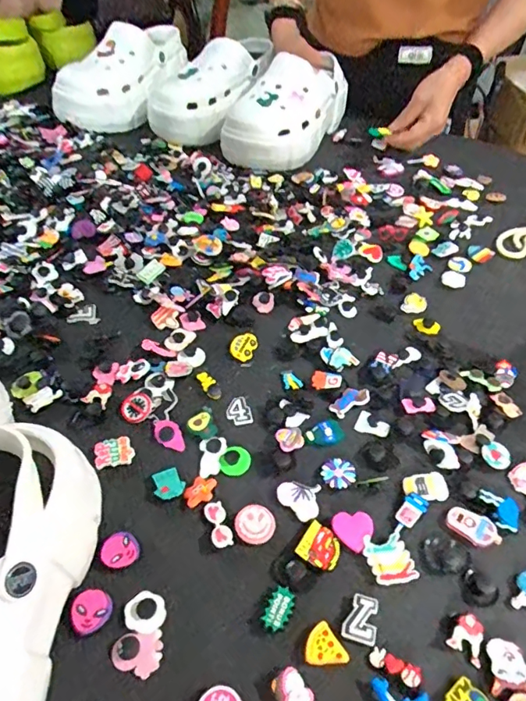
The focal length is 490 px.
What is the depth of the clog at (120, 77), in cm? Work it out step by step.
Edges: (62, 122), (171, 25)
Actual size ≈ 22.1 cm
Size in pixels = sqrt((171 - 62)^2 + (122 - 25)^2) = 146 px
Distance from the camera = focal length * actual size / size in pixels = 490 * 22.1 / 146 = 74.2 cm
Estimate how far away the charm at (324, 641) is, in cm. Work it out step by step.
Edges: (303, 655), (349, 656)
Actual size ≈ 2.6 cm
Size in pixels = sqrt((349 - 303)^2 + (656 - 655)^2) = 46 px
Distance from the camera = focal length * actual size / size in pixels = 490 * 2.6 / 46 = 27.7 cm
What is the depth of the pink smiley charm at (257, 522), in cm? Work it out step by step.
Edges: (233, 525), (276, 525)
Actual size ≈ 2.9 cm
Size in pixels = 276 - 233 = 43 px
Distance from the camera = focal length * actual size / size in pixels = 490 * 2.9 / 43 = 33.0 cm
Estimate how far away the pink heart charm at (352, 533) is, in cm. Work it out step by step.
Edges: (331, 527), (373, 527)
Actual size ≈ 2.9 cm
Size in pixels = 373 - 331 = 42 px
Distance from the camera = focal length * actual size / size in pixels = 490 * 2.9 / 42 = 33.8 cm
